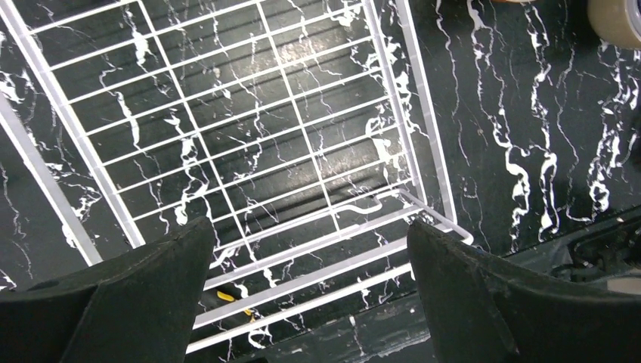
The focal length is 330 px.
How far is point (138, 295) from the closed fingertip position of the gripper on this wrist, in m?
0.079

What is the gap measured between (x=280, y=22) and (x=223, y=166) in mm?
148

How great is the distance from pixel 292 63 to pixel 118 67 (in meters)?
0.157

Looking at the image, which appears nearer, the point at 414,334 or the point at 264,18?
the point at 264,18

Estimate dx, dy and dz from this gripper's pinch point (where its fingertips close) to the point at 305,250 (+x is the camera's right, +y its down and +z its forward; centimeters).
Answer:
(-0.8, 5.4, 21.0)

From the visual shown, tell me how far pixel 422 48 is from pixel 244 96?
0.184 meters

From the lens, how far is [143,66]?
29.5 centimetres

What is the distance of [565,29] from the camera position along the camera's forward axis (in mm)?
346

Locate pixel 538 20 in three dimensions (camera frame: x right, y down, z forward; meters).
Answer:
(0.236, -0.173, 0.339)

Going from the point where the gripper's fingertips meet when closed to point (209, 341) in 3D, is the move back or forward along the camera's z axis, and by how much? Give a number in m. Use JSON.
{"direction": "forward", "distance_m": 0.065}

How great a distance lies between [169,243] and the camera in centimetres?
10.4

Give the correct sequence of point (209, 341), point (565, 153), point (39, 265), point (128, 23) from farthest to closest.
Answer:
point (565, 153) > point (39, 265) > point (128, 23) > point (209, 341)

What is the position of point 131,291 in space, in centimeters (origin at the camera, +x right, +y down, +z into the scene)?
(-4.6, 2.7, 8.1)

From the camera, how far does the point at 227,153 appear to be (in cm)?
32.5

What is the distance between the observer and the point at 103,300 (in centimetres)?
6.9

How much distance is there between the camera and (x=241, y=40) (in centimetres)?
30.2

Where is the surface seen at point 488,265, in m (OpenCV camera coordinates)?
(0.047, 0.022, 0.088)

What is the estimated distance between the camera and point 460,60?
337 mm

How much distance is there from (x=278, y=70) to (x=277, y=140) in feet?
0.219

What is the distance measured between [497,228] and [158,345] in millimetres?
401

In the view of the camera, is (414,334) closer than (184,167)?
No

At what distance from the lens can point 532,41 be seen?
344mm

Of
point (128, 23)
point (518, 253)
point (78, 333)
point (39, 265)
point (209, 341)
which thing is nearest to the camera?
point (78, 333)

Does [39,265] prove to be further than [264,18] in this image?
Yes

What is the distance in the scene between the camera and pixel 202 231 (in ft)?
0.433

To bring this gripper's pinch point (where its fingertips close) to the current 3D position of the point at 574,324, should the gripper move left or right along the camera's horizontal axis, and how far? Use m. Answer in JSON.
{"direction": "right", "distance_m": 0.047}

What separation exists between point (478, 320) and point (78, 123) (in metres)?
0.348
